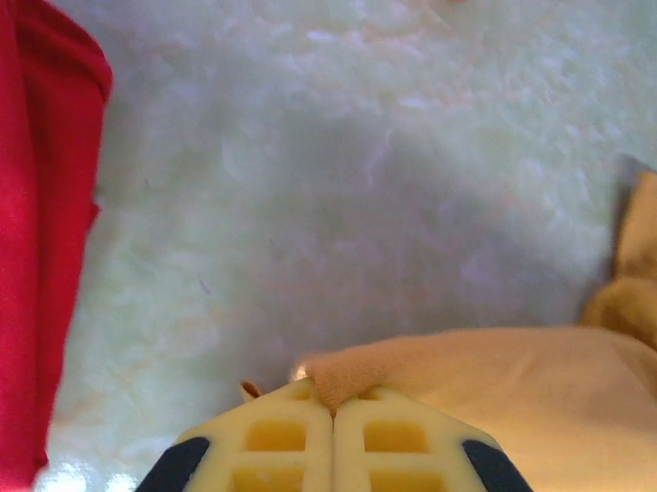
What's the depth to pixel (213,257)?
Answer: Somewhere near 0.222 m.
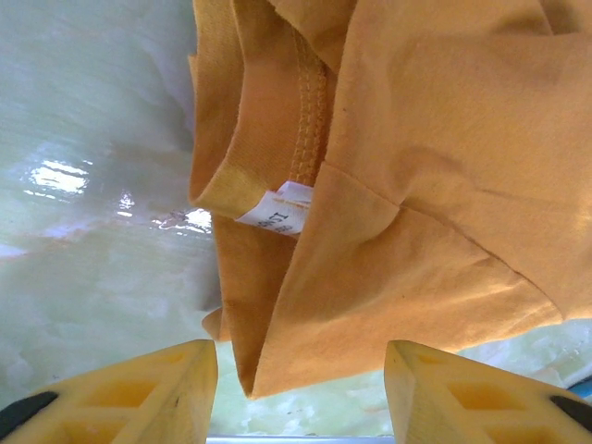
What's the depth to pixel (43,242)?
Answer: Somewhere near 0.119 m.
